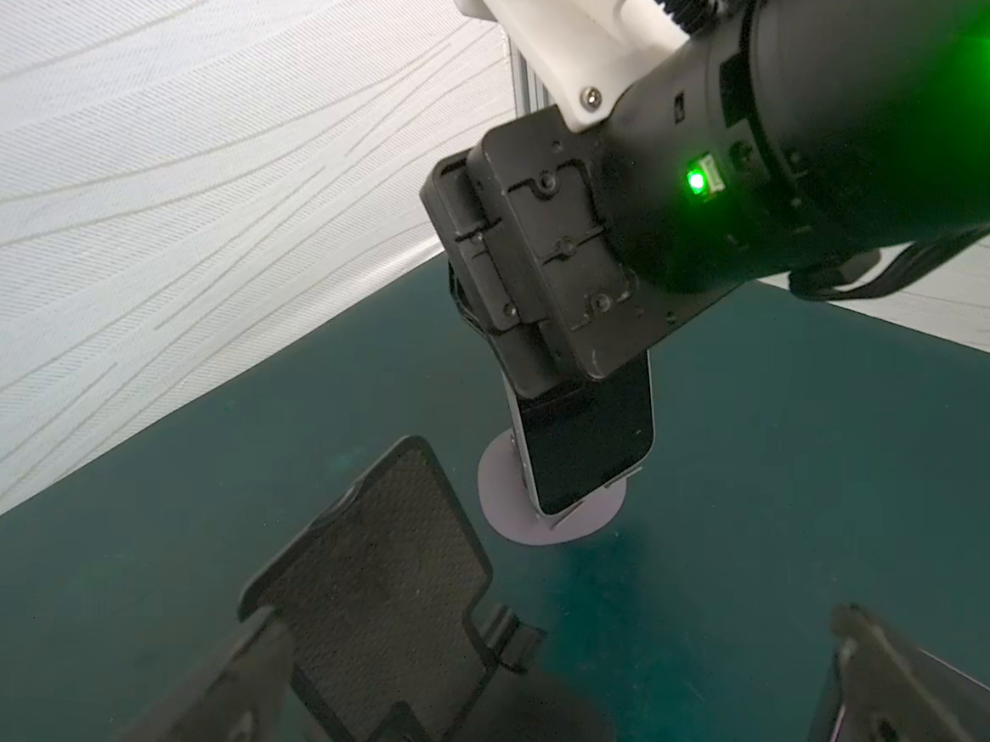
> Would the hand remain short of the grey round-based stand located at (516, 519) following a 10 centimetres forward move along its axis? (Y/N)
Y.
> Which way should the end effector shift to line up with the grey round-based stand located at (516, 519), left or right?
left
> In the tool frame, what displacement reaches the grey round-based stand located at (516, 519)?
Left by 2.0 centimetres, down by 13.8 centimetres, forward by 16.5 centimetres.
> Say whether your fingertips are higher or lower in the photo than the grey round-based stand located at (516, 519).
Lower.
